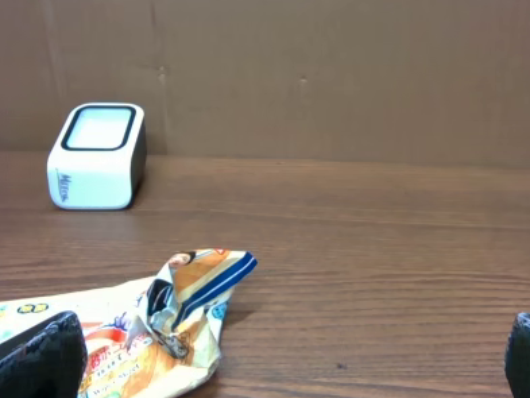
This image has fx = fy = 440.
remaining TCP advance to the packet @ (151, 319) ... 14.0 cm
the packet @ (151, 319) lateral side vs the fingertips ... left
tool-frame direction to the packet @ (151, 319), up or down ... down
